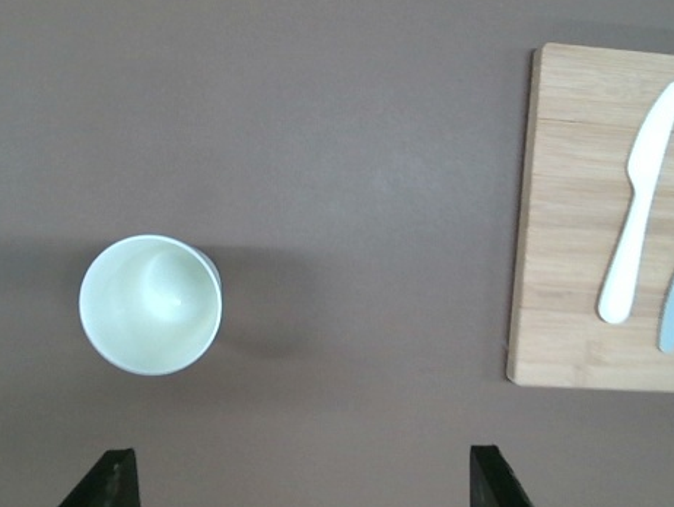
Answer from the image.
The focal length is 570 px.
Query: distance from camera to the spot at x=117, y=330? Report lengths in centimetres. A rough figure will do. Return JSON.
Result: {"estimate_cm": 32}
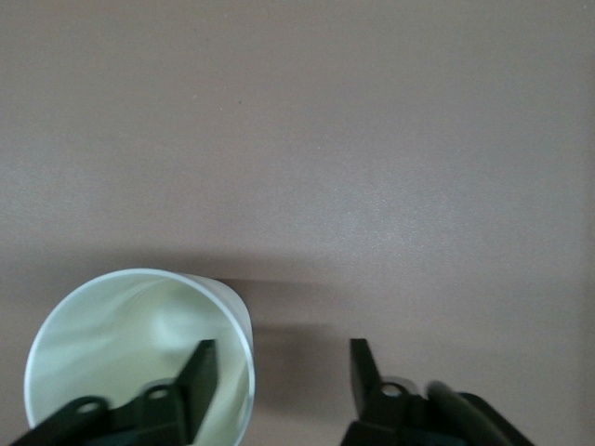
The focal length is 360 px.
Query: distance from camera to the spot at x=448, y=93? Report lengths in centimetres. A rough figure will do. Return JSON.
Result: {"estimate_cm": 21}
